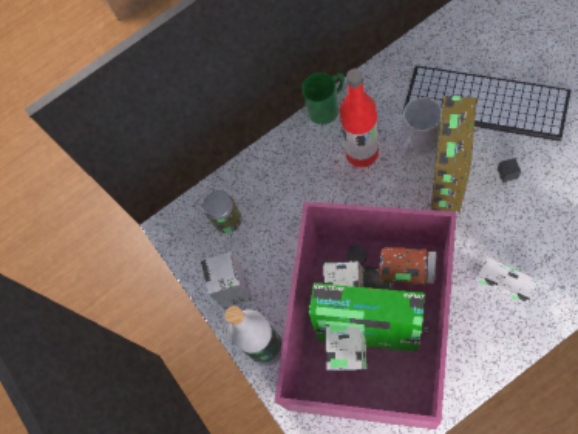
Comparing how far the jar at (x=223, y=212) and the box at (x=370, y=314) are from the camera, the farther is the jar.
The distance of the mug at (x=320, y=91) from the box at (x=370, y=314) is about 0.62m.
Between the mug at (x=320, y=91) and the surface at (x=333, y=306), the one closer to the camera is the surface at (x=333, y=306).
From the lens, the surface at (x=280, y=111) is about 1.65m away.
